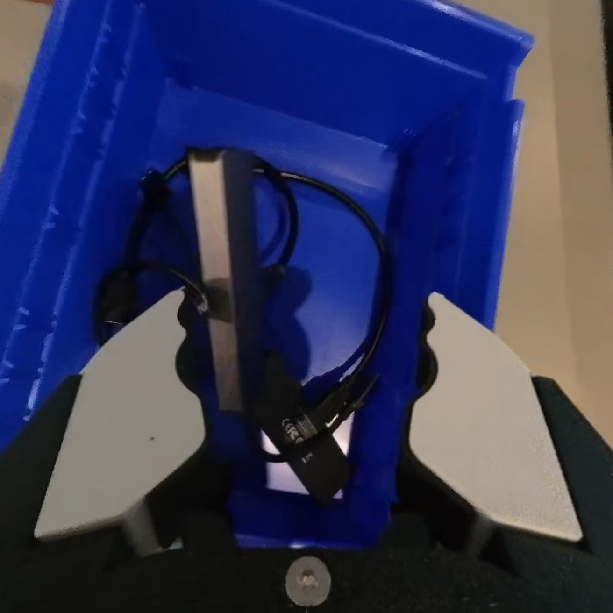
**Give me the range from the camera to the surface at (191, 414). Use centimeters. Reply in plain English.**
About 7.7 cm.

**Which has the larger depth value, the surface at (493, 141) or the surface at (356, 158)? Reply in plain English.**
The surface at (356, 158) is further.

**Now find how far the surface at (176, 427) is from the surface at (606, 321). Use centimeters. Reply in plain English.**
roughly 35.8 cm

**The surface at (493, 141) to the surface at (384, 174), how far in centimeters? Reply in plain English.**
approx 9.4 cm

**What is the depth value of the surface at (606, 321) in centimeters? Reply in plain English.**
The surface at (606, 321) sits about 30.7 cm away.

**How far is the surface at (191, 414) away from the surface at (51, 384) in centimeters? Reply in plain English.**
15.9 cm or so.

**I want to know how far the surface at (51, 384) is from the camera. Use centimeters. Reply in plain English.**
The camera is 19.3 cm from the surface at (51, 384).

